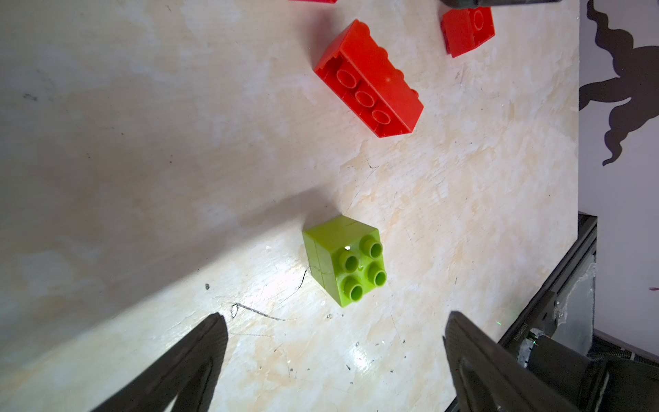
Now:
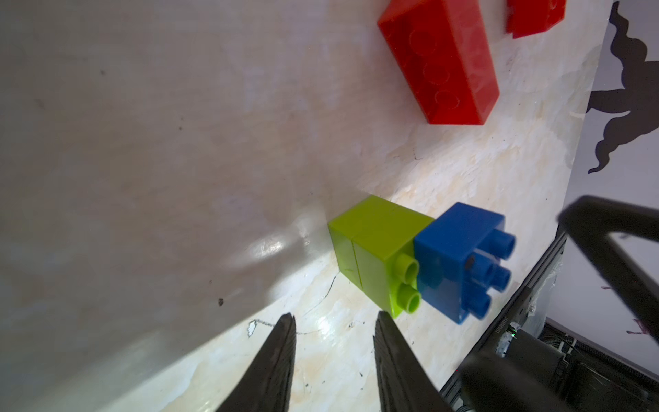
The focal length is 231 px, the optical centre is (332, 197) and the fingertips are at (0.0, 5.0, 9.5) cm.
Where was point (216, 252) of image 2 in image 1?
[200, 247]
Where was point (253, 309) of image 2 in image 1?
[234, 294]
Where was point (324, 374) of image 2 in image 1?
[308, 361]
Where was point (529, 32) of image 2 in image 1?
[463, 51]
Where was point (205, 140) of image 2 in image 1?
[188, 168]
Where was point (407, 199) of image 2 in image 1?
[369, 202]
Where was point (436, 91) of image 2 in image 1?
[371, 111]
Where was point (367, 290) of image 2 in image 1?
[325, 282]
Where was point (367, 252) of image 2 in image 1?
[322, 247]
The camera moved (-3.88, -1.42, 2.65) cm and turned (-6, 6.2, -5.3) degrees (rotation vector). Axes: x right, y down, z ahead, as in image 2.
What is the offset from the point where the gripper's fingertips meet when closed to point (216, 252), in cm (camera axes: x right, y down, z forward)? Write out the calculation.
Same point in image 1: (200, 247)
Lens distortion: small
With the camera's turn undone = (200, 247) rotated by (6, -6.2, 5.3) degrees = (164, 211)
Shift in x = 164 - 216 = -52 px
Pixels from centre = 164 - 332 = -168 px
Depth = (focal length × move right - pixels from centre × move ahead) / shift = (231 × (-3.88) - (-168) × 2.65) / (-52) = (-896.28 - (-445.2)) / (-52) = -451.08 / (-52) = 8.7 cm
Right of the camera ≈ -4.4 cm
Down from the camera ≈ 1.9 cm
Offset = (right, down, depth) - fingertips = (-4.4, 1.9, 8.7) - (0.0, 5.0, 9.5) = (-4.4, -3.1, -0.8) cm
Is that point where the fingertips would close? no
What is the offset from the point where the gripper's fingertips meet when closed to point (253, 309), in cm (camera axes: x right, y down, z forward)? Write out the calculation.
Same point in image 1: (234, 294)
Lens distortion: small
With the camera's turn undone = (234, 294) rotated by (6, -6.2, 5.3) degrees = (199, 260)
Shift in x = 199 - 253 = -54 px
Pixels from centre = 199 - 332 = -133 px
Depth = (focal length × move right - pixels from centre × move ahead) / shift = (231 × (-3.88) - (-133) × 2.65) / (-54) = (-896.28 - (-352.45)) / (-54) = -543.83 / (-54) = 10.1 cm
Right of the camera ≈ -3.4 cm
Down from the camera ≈ 4.6 cm
Offset = (right, down, depth) - fingertips = (-3.4, 4.6, 10.1) - (0.0, 5.0, 9.5) = (-3.4, -0.4, 0.6) cm
Is that point where the fingertips would close? maybe
